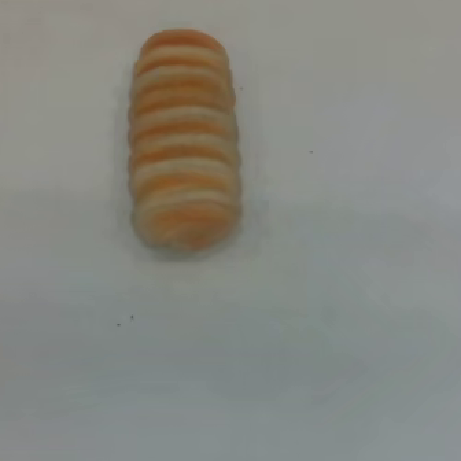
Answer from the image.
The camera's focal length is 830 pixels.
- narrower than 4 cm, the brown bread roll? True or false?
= false
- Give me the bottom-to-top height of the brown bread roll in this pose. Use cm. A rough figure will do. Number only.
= 5
